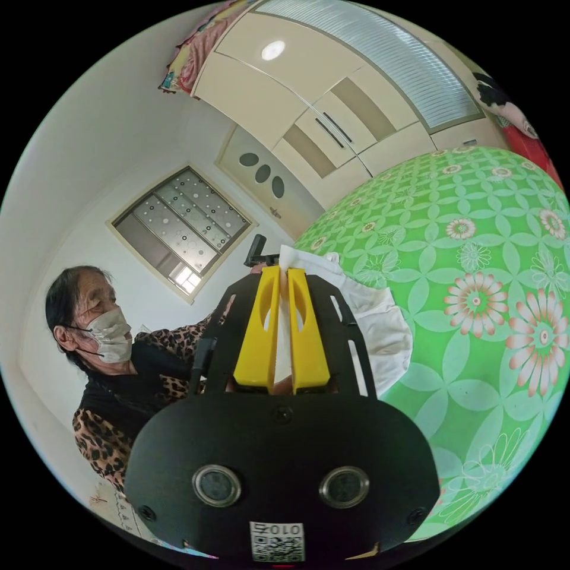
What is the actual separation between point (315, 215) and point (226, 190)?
3.708 ft

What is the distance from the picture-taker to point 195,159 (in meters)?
1.528

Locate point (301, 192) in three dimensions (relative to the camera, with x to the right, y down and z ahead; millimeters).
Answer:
(161, -1007, 1508)

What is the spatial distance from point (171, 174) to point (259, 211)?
4.018 ft

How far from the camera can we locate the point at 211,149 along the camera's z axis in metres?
1.440

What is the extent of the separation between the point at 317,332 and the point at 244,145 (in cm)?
198.7

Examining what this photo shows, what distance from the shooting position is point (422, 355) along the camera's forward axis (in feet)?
0.461

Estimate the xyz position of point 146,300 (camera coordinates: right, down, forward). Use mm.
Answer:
(-1323, 81, 1264)

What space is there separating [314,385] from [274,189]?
1.938 meters

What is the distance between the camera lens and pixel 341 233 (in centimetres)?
47.7

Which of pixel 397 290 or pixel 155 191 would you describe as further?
pixel 155 191

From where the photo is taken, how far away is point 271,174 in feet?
4.843

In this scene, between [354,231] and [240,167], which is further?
[240,167]

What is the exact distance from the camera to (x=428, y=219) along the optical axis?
0.235m

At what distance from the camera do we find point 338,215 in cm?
59.9

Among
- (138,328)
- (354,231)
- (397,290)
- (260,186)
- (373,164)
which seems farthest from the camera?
(260,186)

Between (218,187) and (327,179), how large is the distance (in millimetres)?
1488

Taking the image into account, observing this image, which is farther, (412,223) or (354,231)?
(354,231)

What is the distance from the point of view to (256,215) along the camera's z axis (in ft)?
6.297

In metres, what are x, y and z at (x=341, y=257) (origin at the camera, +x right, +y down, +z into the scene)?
(0.136, -0.084, 0.395)

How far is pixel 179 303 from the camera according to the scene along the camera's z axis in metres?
1.428

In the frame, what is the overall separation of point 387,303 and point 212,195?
7.003 ft

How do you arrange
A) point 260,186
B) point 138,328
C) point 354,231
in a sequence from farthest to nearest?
point 260,186, point 138,328, point 354,231
